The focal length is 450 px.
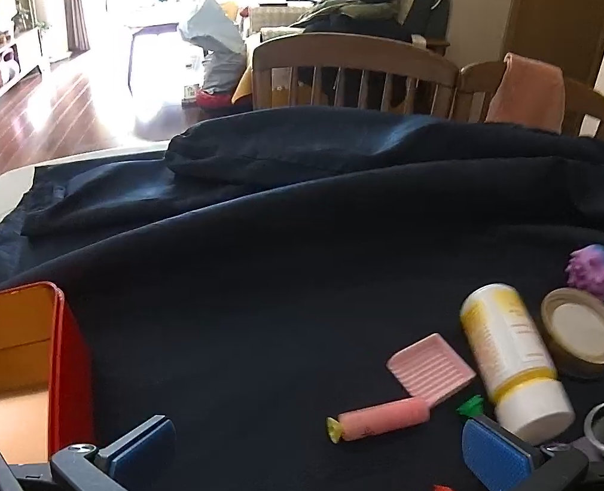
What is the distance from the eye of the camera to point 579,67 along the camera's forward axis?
201.1 cm

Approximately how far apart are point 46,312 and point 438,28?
6.749 ft

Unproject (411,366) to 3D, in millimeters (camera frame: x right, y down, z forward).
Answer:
(71, 77, 276)

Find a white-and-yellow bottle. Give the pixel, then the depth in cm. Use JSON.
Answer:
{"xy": [511, 356], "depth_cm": 24.1}

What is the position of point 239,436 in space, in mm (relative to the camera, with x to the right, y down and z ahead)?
(-37, 108, 239)

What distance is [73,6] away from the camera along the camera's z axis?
350.8cm

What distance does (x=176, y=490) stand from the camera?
21.1cm

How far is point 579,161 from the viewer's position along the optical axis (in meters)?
0.415

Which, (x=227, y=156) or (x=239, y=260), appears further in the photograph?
(x=227, y=156)

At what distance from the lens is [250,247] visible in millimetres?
335

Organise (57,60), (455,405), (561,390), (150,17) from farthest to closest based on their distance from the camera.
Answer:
1. (57,60)
2. (150,17)
3. (455,405)
4. (561,390)

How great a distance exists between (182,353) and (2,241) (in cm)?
25.0

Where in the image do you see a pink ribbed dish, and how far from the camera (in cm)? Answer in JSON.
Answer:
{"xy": [429, 371], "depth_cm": 27.2}

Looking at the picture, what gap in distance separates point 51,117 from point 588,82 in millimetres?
3352

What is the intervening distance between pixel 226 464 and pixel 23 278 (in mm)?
206

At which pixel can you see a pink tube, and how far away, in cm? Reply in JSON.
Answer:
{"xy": [384, 420], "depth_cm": 23.9}

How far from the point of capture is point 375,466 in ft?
0.740

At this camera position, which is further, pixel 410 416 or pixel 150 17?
pixel 150 17

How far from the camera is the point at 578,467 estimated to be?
72 mm

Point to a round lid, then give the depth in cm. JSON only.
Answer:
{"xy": [585, 332], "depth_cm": 28.4}

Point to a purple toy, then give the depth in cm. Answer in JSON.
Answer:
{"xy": [596, 271], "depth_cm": 31.1}

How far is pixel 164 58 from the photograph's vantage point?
3.185 m
